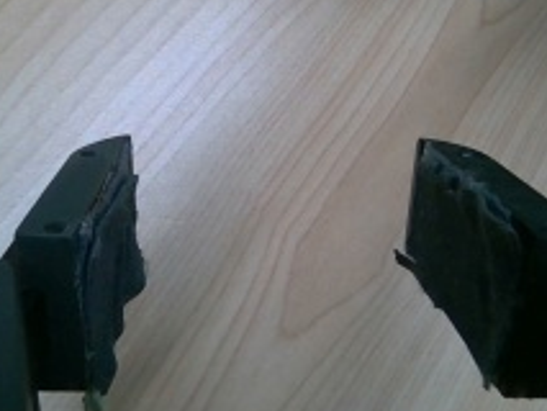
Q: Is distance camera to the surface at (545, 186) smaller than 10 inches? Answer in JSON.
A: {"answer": true}
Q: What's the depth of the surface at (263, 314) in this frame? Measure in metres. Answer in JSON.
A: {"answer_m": 0.144}
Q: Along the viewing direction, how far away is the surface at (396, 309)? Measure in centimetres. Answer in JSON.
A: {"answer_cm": 15.4}
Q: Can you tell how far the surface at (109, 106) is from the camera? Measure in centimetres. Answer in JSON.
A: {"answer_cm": 14.8}
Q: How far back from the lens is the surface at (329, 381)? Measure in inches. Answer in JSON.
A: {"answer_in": 5.6}
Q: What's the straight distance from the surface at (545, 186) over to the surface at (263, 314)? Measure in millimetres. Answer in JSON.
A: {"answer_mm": 100}
